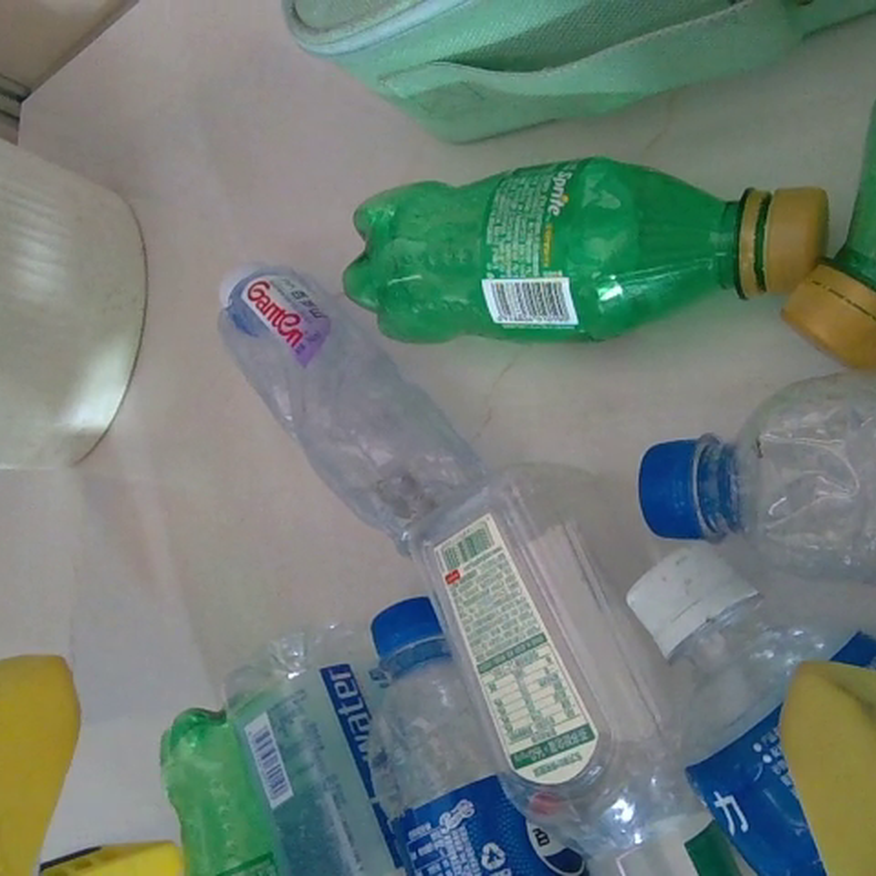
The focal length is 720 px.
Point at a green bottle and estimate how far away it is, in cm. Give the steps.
Location: (572, 250)
Edges: (357, 259), (824, 238)
Size in the image = sqrt((824 - 357)^2 + (259 - 238)^2) = 467 px
True size: about 15.2 cm
Distance = focal length * true size / size in the image = 720 * 15.2 / 467 = 23.4 cm
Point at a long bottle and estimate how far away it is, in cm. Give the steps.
Location: (864, 475)
Edges: (823, 378), (823, 577)
Size in the image = 577 - 378 = 199 px
True size: about 4.9 cm
Distance = focal length * true size / size in the image = 720 * 4.9 / 199 = 17.7 cm
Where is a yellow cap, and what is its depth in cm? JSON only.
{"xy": [834, 311], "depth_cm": 18.0}
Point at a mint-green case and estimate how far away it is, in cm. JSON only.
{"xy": [479, 68], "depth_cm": 24.4}
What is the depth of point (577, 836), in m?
0.198
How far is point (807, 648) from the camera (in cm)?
16.8
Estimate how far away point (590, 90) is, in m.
0.230
